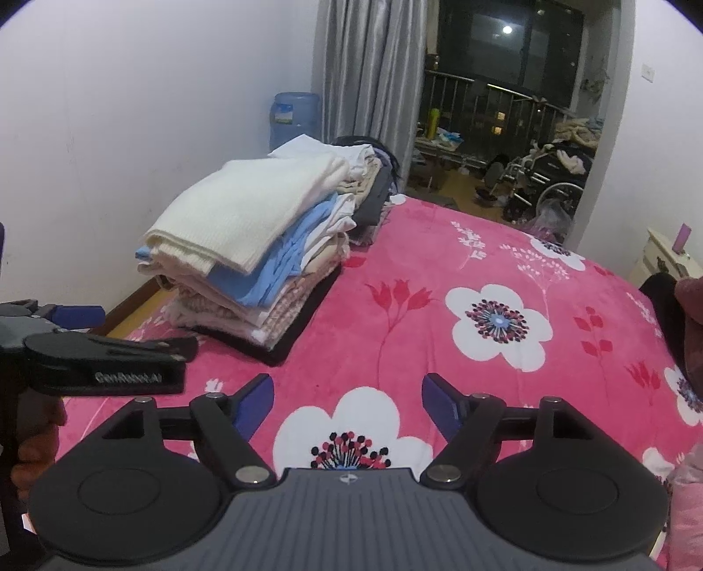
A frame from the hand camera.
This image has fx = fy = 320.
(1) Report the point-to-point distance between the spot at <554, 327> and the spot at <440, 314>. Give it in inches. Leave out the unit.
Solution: 10.3
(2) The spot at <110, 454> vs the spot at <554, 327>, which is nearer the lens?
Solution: spot at <110, 454>
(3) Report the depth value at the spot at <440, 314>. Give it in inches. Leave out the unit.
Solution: 22.5
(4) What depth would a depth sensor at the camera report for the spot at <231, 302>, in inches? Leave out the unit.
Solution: 16.0
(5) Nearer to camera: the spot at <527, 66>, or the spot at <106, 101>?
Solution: spot at <106, 101>
